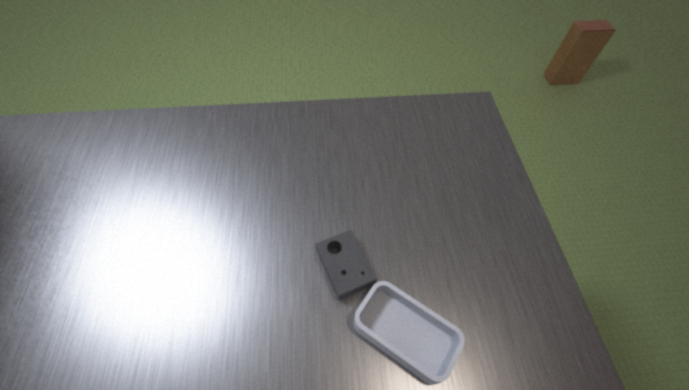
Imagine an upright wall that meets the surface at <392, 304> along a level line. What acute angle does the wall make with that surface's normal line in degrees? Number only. 1
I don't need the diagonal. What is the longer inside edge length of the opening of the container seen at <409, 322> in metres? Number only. 0.100
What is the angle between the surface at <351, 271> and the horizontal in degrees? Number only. 0
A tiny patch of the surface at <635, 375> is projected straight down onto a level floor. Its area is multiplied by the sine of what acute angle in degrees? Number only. 90
